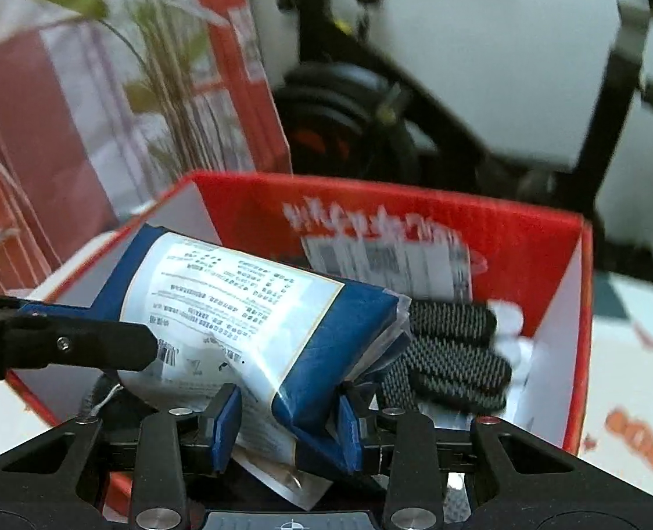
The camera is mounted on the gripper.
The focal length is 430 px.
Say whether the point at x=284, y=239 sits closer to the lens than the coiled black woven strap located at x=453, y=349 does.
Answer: No
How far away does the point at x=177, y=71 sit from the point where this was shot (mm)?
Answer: 603 millimetres
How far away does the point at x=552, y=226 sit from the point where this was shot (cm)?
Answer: 22.6 centimetres
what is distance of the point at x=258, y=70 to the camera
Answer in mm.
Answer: 748 millimetres
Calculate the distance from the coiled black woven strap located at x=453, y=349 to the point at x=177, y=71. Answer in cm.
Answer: 58.8 centimetres
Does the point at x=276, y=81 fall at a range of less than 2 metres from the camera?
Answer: Yes
